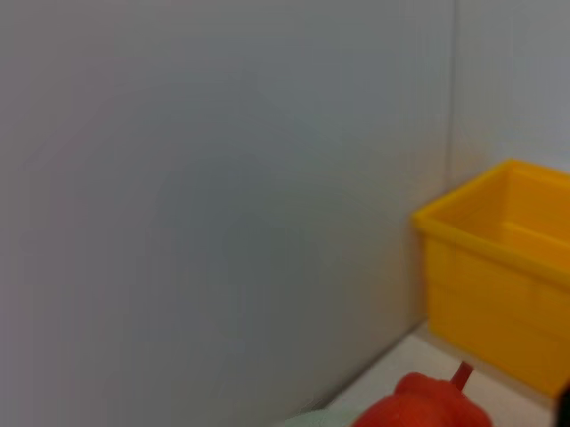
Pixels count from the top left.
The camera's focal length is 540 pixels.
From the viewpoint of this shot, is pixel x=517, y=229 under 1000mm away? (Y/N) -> Y
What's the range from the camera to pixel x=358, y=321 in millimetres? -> Pixel x=358, y=321 lies at roughly 410mm from the camera.
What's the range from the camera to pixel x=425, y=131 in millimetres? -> The camera is separated from pixel x=425, y=131 by 396mm.
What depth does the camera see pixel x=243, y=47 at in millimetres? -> The range from the camera to pixel x=243, y=47 is 259mm.
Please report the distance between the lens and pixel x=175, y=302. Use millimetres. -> Pixel x=175, y=302 sits 278mm from the camera.
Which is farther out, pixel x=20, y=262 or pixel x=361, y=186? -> Checking pixel x=20, y=262 against pixel x=361, y=186, the farther from the camera turns out to be pixel x=361, y=186.
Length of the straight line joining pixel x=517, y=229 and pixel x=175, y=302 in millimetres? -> Taking depth into account, pixel x=517, y=229 and pixel x=175, y=302 are 344mm apart.
